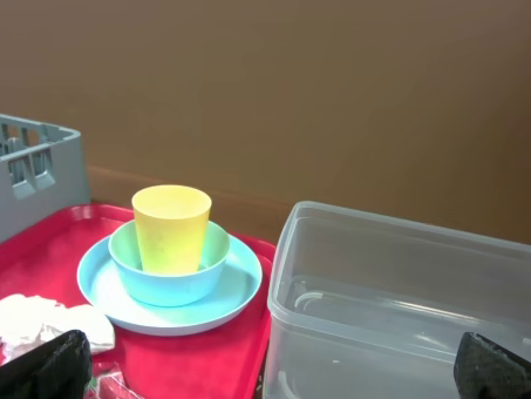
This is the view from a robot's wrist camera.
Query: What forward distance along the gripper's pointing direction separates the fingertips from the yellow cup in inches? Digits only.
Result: 10.6
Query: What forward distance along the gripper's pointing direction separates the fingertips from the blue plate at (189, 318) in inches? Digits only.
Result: 7.9
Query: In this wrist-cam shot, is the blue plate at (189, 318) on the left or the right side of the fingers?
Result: left
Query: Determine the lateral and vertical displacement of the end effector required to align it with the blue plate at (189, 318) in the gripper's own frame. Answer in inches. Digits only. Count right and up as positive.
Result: (-3.0, -6.4)
